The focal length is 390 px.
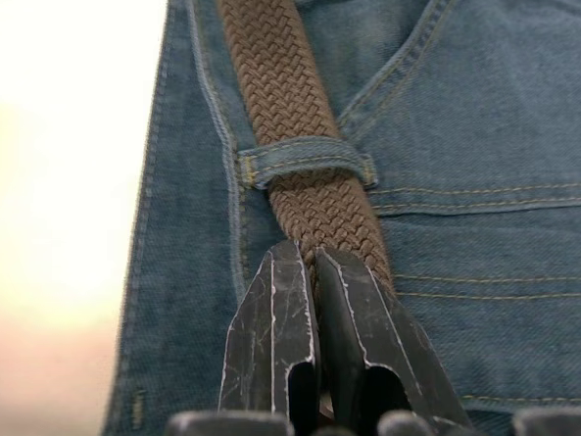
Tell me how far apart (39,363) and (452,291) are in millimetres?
119

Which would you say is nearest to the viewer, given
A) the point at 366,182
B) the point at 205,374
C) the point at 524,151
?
the point at 205,374

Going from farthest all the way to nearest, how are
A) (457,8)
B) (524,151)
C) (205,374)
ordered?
(457,8) > (524,151) > (205,374)

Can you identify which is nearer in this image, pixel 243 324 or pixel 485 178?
pixel 243 324

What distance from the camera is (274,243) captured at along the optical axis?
0.117 m

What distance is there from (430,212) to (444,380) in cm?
8.1

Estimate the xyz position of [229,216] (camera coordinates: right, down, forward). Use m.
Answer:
(-0.018, -0.001, 0.117)

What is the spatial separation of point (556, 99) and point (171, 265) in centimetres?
17.3

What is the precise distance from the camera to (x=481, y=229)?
0.428 ft

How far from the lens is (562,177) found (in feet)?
0.474

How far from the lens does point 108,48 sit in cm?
15.1

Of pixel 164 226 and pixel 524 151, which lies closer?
pixel 164 226

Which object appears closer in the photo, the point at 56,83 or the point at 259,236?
the point at 259,236

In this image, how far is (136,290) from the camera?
0.370ft

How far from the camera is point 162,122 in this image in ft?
0.455

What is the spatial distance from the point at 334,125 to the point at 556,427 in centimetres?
9.6

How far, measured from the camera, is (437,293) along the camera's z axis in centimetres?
11.8

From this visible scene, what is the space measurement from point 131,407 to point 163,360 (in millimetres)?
13

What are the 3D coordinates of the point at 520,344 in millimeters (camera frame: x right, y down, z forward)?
(67, 37, 113)

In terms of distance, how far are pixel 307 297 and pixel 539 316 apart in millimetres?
88

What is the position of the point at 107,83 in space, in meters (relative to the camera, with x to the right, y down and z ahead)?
(-0.069, -0.051, 0.143)

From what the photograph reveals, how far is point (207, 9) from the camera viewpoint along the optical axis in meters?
0.154

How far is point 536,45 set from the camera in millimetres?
180
